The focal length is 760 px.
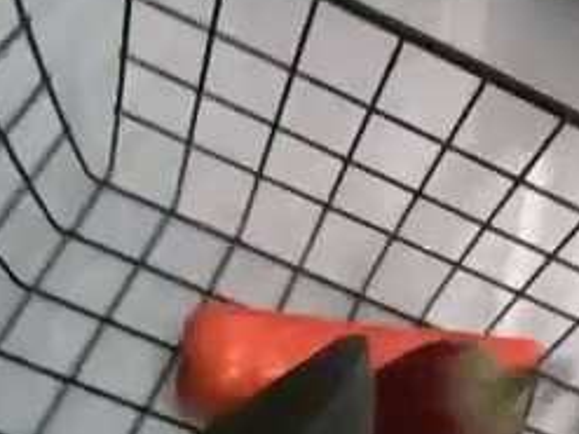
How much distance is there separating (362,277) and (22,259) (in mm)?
135

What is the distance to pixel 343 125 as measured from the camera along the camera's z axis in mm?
380

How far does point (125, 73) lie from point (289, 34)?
0.083 m

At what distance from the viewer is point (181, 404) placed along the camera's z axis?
0.296 m

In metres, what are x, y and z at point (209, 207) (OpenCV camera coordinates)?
(-0.033, -0.004, 0.348)

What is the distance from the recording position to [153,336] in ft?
1.036

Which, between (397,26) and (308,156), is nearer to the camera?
(397,26)

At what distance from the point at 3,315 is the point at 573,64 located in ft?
1.047

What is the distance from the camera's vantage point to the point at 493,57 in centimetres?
41.8

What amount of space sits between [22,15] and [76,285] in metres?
0.102

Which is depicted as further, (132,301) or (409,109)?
(409,109)

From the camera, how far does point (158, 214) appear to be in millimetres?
342

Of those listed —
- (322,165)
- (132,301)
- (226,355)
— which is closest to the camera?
(226,355)

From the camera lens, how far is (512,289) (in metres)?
0.336

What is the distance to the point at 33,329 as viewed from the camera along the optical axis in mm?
313

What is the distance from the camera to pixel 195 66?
0.381m

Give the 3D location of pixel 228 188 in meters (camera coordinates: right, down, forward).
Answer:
(-0.025, -0.012, 0.354)

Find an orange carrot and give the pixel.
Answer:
(273, 360)
